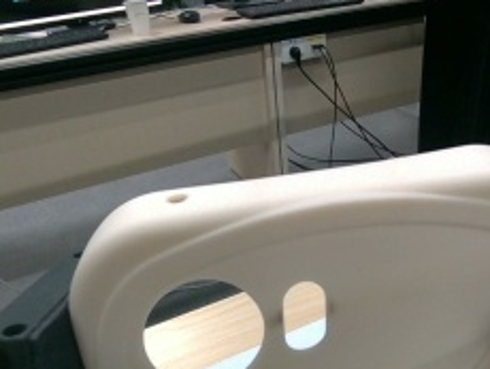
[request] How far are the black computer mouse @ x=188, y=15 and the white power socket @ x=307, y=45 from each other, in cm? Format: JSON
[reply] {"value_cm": 41.1}
